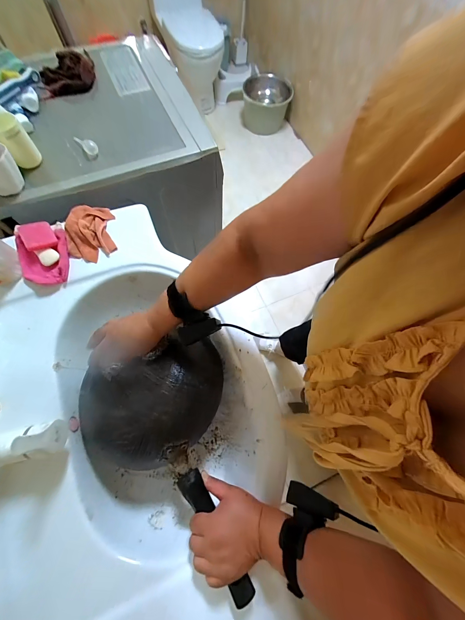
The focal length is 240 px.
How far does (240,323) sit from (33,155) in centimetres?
99.7

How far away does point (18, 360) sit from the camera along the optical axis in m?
0.467

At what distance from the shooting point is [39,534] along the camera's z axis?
36.9cm

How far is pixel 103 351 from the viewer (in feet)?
1.368

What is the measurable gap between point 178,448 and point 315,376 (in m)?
0.288

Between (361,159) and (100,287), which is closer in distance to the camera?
(361,159)

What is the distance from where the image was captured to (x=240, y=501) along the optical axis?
37.5cm

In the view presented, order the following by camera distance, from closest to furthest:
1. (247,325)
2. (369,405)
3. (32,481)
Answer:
1. (369,405)
2. (32,481)
3. (247,325)

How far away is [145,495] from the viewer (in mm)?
477

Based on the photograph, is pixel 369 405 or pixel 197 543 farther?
pixel 197 543

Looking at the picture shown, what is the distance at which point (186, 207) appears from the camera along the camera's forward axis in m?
0.790

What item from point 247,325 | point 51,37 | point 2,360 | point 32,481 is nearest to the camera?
point 32,481

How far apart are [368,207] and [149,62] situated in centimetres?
109.1

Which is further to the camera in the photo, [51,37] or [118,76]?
[51,37]

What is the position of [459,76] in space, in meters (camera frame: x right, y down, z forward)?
(0.108, -0.112, 0.114)

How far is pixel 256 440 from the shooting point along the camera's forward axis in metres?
0.446

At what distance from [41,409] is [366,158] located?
605 mm

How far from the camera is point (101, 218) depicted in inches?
22.40

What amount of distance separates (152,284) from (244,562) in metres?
0.517

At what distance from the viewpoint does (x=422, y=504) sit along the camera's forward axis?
0.157m

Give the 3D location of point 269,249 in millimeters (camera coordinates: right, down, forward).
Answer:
(44, -72, 284)

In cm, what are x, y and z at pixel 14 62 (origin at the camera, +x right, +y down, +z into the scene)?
(-70.1, -79.7, 76.3)

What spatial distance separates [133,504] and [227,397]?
0.262 metres
